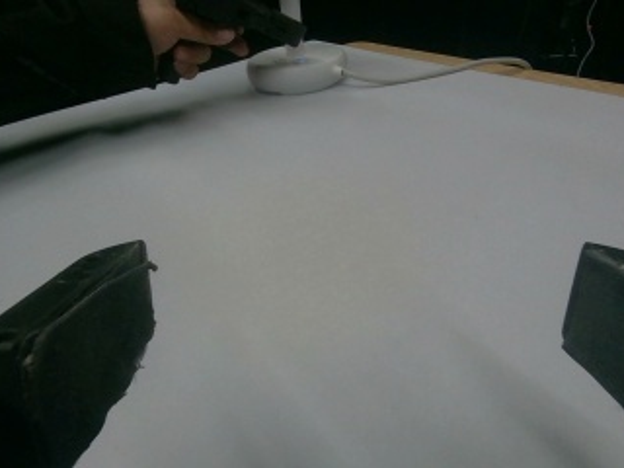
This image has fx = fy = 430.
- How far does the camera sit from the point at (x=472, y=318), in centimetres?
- Around 19.3 cm
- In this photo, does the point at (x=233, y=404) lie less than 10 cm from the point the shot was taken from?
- No
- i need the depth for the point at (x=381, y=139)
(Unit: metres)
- Around 0.356 m
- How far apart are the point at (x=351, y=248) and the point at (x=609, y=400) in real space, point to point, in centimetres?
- Around 13.4 cm
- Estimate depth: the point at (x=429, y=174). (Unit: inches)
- Around 11.8 in
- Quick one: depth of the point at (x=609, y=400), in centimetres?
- Around 15.5 cm
